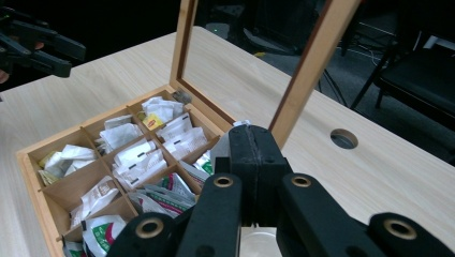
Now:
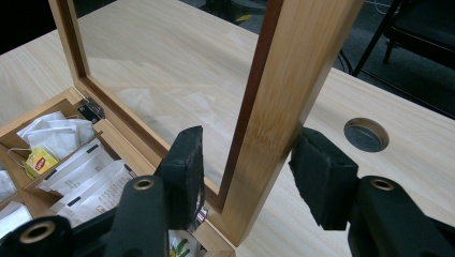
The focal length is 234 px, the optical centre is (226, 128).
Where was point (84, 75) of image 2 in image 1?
[179, 78]
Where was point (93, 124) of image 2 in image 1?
[184, 105]
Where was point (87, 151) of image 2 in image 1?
[182, 118]
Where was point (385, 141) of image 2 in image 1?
[356, 144]
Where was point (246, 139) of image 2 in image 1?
[284, 106]
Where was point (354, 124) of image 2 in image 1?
[338, 134]
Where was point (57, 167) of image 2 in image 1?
[166, 124]
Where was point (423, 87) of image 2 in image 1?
[408, 131]
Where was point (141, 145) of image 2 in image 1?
[216, 117]
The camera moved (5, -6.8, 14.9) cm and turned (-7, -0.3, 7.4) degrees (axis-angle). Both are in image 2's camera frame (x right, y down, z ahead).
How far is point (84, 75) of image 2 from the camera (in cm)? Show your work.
In image 1: (179, 78)
Lens distortion: small
Corrected for the turn = (179, 78) rotated by (7, 0.3, -7.4) degrees = (171, 54)
Shift in x = 171 - 84 = 87 px
Pixels from centre = 171 - 226 = -55 px
Depth = (focal length × move right - pixels from centre × move ahead) / shift = (234 × 5 - (-55) × 14.9) / 87 = (1170 - (-819.5)) / 87 = 1989.5 / 87 = 22.9 cm
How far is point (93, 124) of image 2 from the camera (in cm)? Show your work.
In image 1: (184, 105)
Lens distortion: small
Corrected for the turn = (184, 105) rotated by (7, 0.3, -7.4) degrees = (180, 81)
Shift in x = 180 - 93 = 87 px
Pixels from centre = 180 - 226 = -46 px
Depth = (focal length × move right - pixels from centre × move ahead) / shift = (234 × 5 - (-46) × 14.9) / 87 = (1170 - (-685.4)) / 87 = 1855.4 / 87 = 21.3 cm
